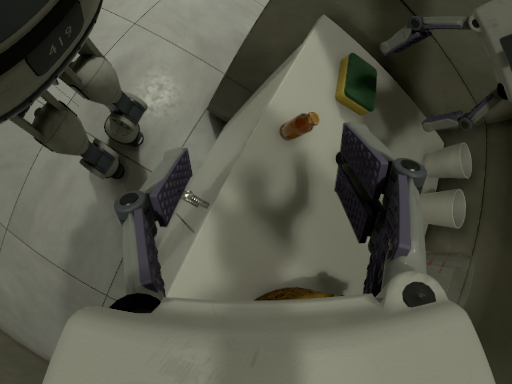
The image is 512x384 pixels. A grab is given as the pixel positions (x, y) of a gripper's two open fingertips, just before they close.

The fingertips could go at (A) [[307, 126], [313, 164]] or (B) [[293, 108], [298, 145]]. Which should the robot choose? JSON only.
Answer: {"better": "B", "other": "finger_hits_object"}

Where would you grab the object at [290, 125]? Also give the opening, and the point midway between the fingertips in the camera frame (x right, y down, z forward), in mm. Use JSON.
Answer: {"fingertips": [[290, 110], [307, 142]], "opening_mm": 46, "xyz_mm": [55, -83, 303]}

